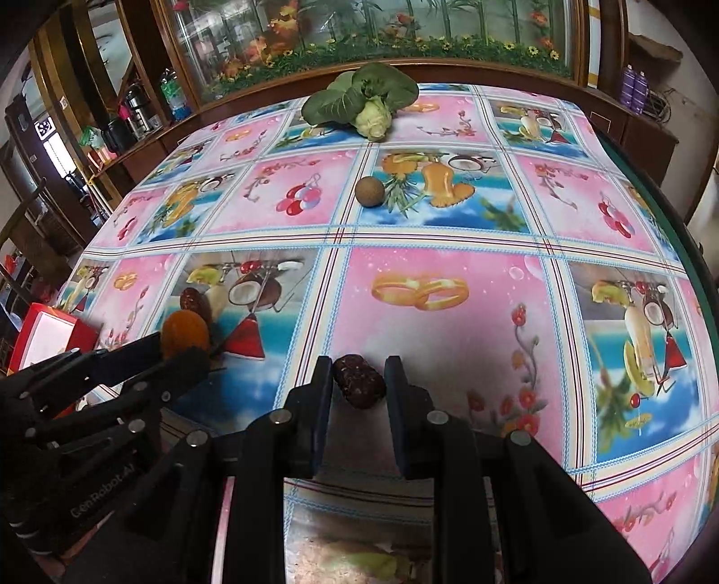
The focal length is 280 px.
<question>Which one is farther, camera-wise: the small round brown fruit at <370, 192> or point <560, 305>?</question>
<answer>The small round brown fruit at <370, 192> is further.</answer>
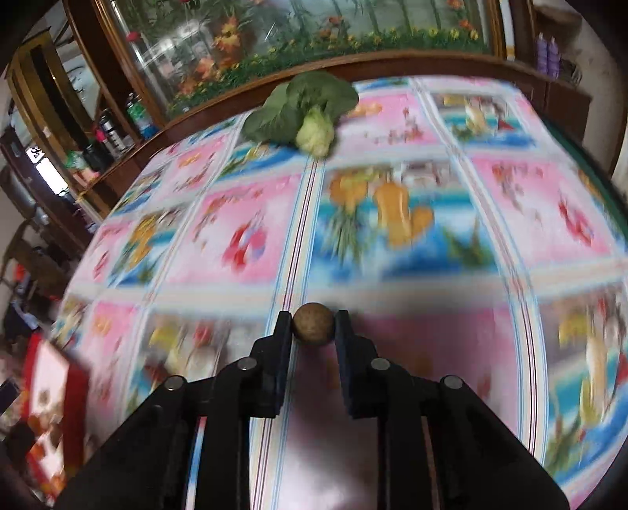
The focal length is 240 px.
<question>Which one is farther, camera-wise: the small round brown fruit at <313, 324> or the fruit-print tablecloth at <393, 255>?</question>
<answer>The fruit-print tablecloth is further.</answer>
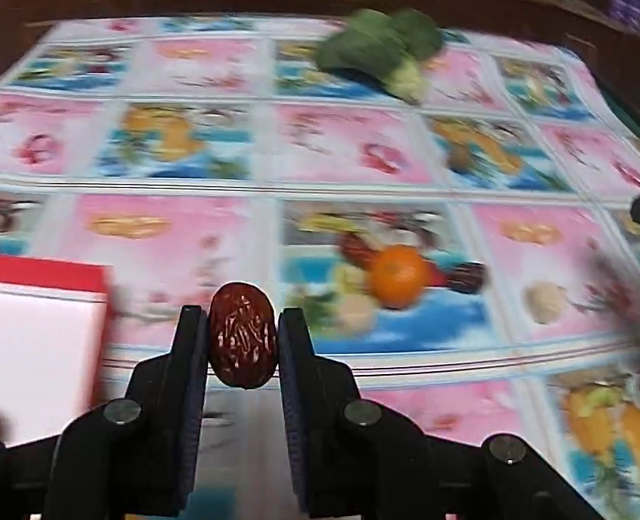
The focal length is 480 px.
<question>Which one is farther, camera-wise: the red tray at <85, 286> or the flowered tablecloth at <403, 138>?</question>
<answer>The flowered tablecloth is further.</answer>
